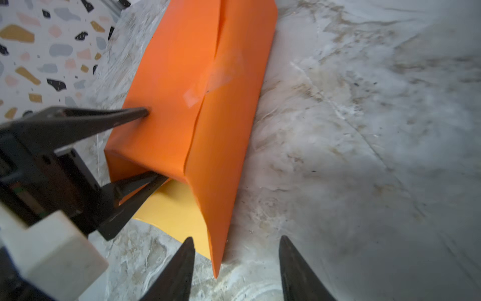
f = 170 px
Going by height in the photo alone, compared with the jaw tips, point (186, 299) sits lower.
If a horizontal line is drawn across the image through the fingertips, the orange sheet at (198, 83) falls above it.
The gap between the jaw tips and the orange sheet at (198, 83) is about 4.4 inches.
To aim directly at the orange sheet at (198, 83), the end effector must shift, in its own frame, up.
